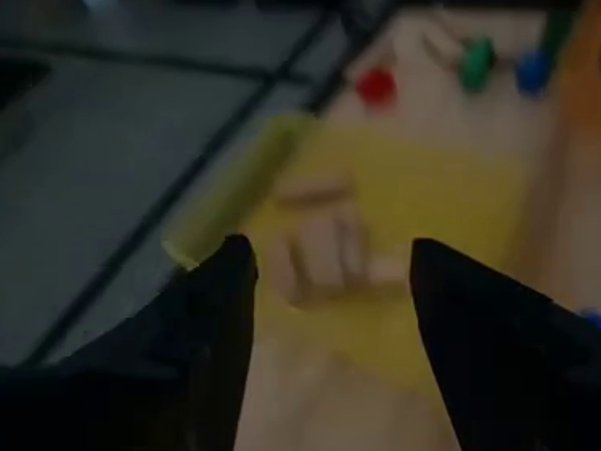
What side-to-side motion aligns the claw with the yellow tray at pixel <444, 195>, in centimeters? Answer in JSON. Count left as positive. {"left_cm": -12.7}
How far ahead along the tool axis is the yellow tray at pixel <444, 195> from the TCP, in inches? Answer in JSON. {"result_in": 13.5}
